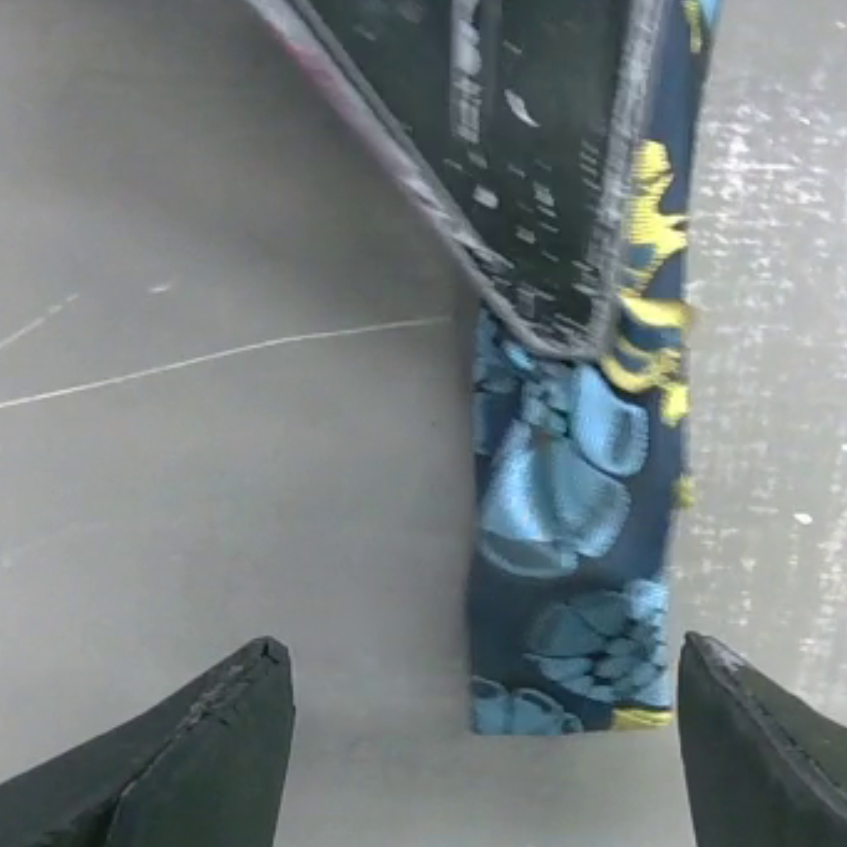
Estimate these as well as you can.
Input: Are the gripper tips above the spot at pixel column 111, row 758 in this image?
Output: Yes.
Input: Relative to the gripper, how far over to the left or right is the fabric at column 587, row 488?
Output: Taken left-right from the claw, the fabric is located 16 millimeters right.
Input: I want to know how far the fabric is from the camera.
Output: The fabric lies at roughly 151 millimeters from the camera.
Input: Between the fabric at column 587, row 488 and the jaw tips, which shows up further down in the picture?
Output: The jaw tips are further down in the picture.
